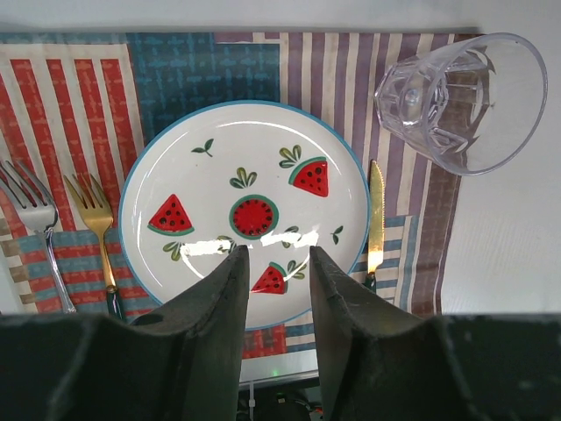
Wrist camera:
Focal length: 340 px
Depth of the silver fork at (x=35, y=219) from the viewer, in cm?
roughly 26.0 centimeters

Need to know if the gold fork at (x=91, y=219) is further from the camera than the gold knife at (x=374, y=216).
nope

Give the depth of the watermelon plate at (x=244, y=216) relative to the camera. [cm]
roughly 29.1 centimeters

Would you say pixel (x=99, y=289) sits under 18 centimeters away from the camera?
nope

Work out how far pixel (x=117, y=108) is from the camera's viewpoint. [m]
roughly 0.246 meters

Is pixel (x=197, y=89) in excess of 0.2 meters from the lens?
yep

